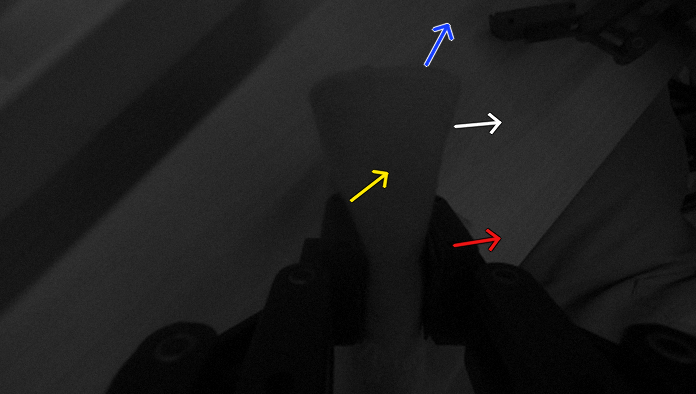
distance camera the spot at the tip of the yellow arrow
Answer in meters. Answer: 0.078 m
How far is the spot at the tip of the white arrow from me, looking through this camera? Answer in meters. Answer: 0.212 m
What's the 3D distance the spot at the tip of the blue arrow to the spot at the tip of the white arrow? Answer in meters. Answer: 0.064 m
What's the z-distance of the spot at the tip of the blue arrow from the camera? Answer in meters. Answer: 0.196 m
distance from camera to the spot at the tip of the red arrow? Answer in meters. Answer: 0.221 m
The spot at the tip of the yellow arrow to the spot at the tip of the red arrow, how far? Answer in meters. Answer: 0.169 m
